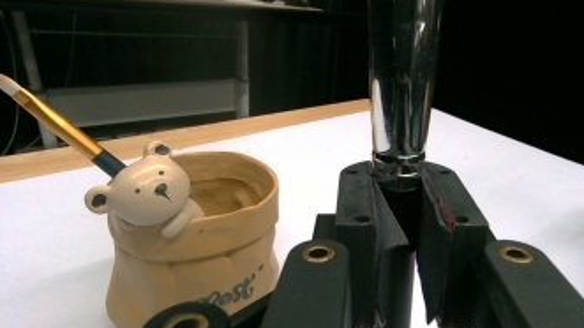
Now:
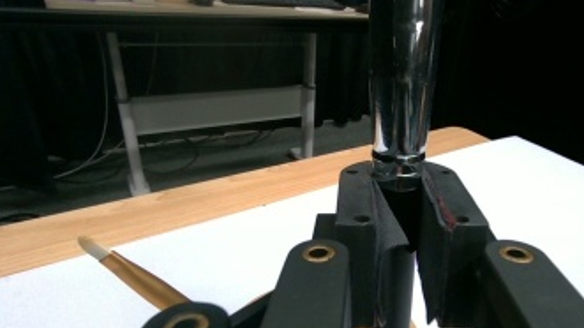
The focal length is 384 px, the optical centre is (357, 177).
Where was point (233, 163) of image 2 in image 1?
hidden
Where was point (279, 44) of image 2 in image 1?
[209, 36]
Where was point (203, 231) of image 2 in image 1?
hidden
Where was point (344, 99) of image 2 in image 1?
[280, 93]
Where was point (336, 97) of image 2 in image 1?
[271, 92]
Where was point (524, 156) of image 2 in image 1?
hidden
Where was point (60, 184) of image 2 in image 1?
out of view
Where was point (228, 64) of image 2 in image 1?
[155, 55]
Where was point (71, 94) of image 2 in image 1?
out of view
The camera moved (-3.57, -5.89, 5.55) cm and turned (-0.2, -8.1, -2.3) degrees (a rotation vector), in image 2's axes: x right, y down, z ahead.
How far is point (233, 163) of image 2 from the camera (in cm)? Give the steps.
In image 1: hidden, so can't triangulate
Depth by eye ≈ 183.1 cm
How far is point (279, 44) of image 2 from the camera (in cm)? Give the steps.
In image 1: (209, 36)
Lens distortion: small
Corrected for the turn = (209, 36) rotated by (0.2, 8.1, 2.3) degrees = (274, 36)
Disparity in y = 36 - 44 = -8 px, too small to triangulate
Depth by eye ≈ 163.2 cm
